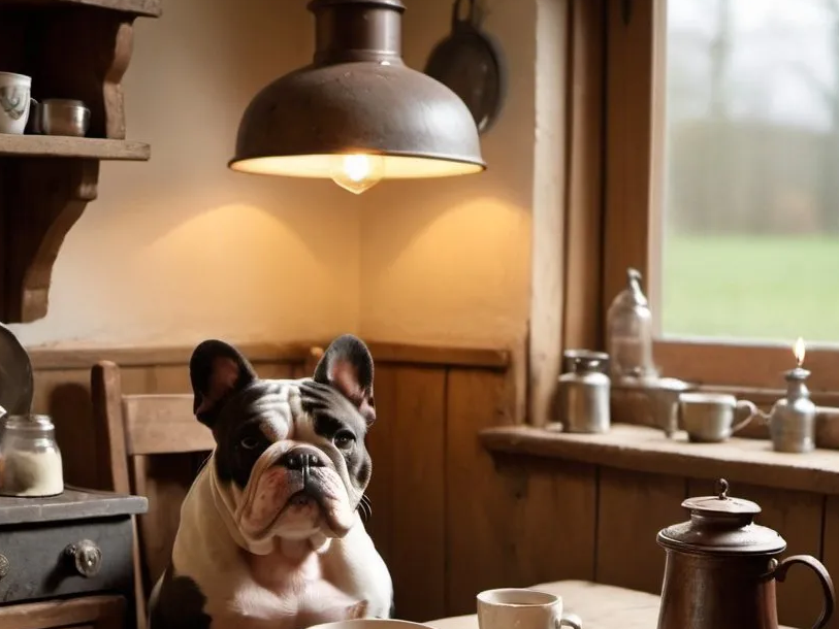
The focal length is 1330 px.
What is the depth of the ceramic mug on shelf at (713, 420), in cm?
240.2
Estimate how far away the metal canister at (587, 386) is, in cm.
257.2
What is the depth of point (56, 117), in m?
2.250
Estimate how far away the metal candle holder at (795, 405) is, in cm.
228.9
